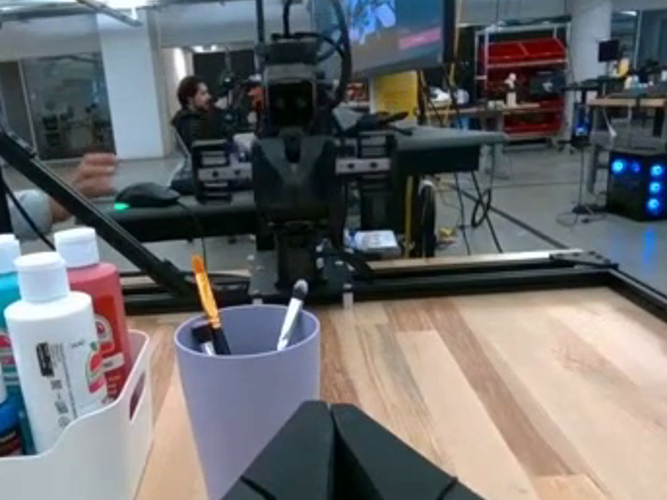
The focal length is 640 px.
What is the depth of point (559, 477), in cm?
40.6
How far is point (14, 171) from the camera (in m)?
0.755
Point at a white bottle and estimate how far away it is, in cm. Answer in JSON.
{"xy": [51, 328], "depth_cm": 35.0}
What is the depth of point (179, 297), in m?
0.777
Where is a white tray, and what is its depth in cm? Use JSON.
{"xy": [64, 489], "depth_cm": 37.5}
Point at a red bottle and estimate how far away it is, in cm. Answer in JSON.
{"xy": [90, 272], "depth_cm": 41.8}
